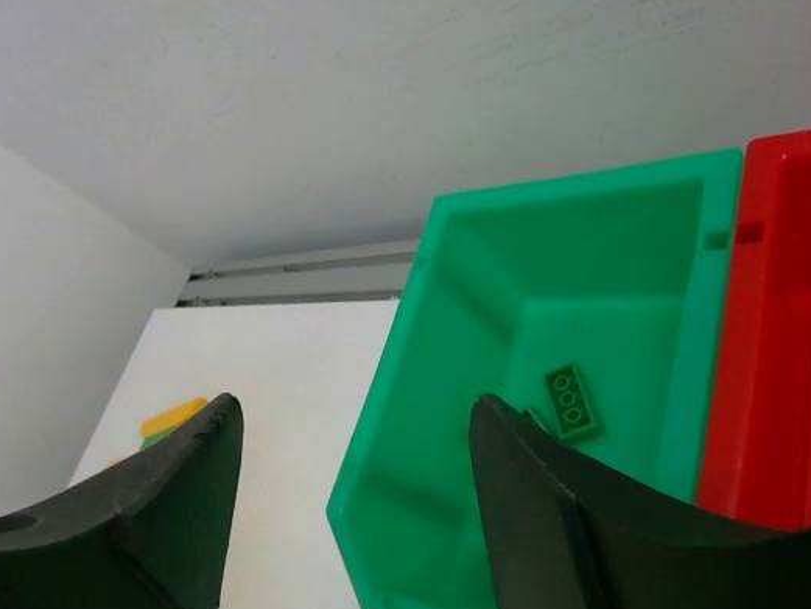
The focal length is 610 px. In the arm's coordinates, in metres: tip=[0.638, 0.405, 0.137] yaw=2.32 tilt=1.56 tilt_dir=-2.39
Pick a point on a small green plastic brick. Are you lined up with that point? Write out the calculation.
Small green plastic brick: pixel (572, 402)
Spot straight below the gripper: (585, 561)
Gap right in the image ≈ 0.016 m (as if seen from straight overhead; perspective puts the point's pixel left of the landing spot)
Gap up in the image ≈ 0.058 m
Image right, in the arm's axes = (cos(yaw), sin(yaw)) = (cos(2.32), sin(2.32)) = (-0.681, 0.732)
Image up, in the arm's axes = (-sin(yaw), cos(yaw)) = (-0.732, -0.681)
Move = gap right × image right + gap up × image up = 0.016 × (-0.681, 0.732) + 0.058 × (-0.732, -0.681) = (-0.053, -0.028) m
Goal = tip + move = (0.638, 0.405) + (-0.053, -0.028) = (0.585, 0.377) m
Length of the move = √((-0.053)² + (-0.028)²) = 0.060 m
Lined up (within 0.02 m)? 0.060 ≥ 0.02, so no
